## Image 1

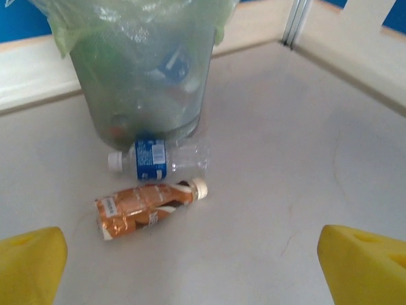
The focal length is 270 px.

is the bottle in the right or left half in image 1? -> Left
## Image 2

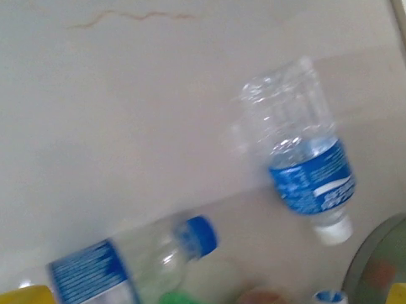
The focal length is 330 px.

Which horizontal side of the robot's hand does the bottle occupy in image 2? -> Right
